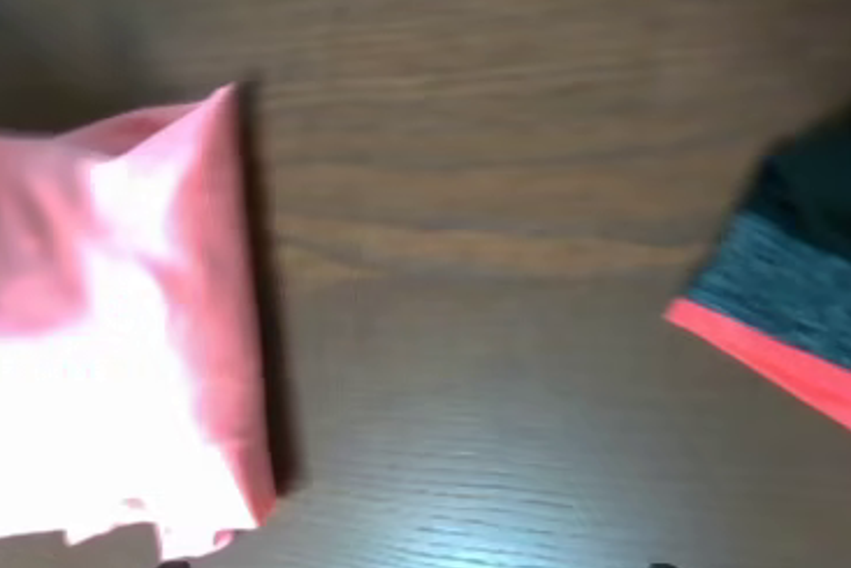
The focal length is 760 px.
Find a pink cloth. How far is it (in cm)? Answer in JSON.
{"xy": [77, 383], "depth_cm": 34.1}
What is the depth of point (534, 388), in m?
0.309
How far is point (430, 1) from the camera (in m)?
0.323
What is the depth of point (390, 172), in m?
0.331
